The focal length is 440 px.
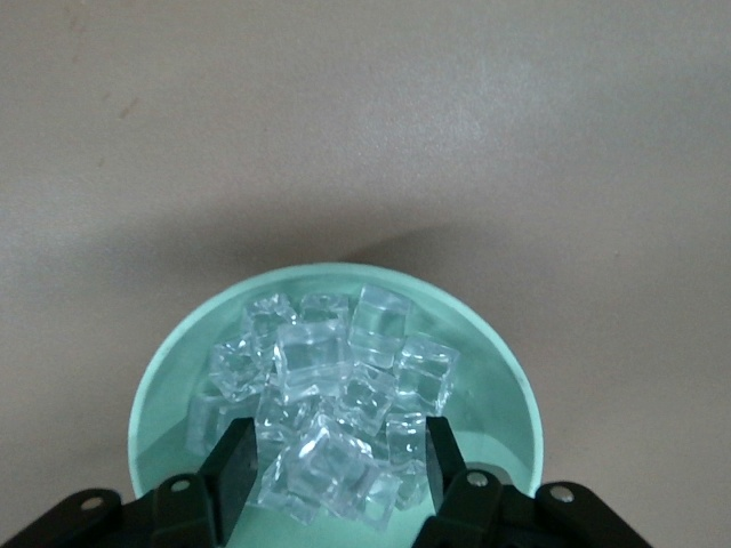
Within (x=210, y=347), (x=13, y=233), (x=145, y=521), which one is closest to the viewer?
(x=145, y=521)

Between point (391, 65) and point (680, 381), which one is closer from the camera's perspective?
point (391, 65)

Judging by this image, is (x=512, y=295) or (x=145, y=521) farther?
(x=512, y=295)

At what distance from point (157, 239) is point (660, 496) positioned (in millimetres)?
257

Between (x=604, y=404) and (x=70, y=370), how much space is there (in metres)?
0.24

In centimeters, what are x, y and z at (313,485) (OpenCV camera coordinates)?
(-2.1, 8.0, 16.8)

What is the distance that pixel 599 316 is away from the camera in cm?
18.9

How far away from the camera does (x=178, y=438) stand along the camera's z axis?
160 millimetres

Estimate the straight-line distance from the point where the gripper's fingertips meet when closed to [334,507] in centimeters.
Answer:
3.0

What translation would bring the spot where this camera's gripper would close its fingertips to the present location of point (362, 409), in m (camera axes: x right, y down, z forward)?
(0.009, -0.009, 0.003)

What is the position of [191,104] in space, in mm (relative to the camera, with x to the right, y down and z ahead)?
(-69, -67, 172)

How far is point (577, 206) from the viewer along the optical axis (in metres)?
0.18

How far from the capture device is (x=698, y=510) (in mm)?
208

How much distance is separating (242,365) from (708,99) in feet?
0.68

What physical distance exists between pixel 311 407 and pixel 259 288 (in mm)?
53

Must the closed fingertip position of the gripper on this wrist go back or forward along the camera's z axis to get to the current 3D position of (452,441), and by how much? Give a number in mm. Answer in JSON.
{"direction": "back", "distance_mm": 29}

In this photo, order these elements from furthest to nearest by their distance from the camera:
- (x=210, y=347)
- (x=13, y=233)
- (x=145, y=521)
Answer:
(x=13, y=233) → (x=210, y=347) → (x=145, y=521)

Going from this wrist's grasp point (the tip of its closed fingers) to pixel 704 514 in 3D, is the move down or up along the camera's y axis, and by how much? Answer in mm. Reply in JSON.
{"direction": "down", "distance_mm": 54}

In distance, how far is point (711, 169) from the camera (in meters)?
0.18

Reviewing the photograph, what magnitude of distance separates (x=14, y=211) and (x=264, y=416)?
135 millimetres

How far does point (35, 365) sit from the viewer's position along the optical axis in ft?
0.64

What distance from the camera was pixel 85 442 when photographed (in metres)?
0.20

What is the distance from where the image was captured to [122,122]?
17.4 cm

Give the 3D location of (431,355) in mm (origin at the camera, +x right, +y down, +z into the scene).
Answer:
(24, 30, 167)

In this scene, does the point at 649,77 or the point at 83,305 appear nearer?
the point at 649,77

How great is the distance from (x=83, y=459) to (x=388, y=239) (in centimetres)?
17.5

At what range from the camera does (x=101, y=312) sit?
0.622ft
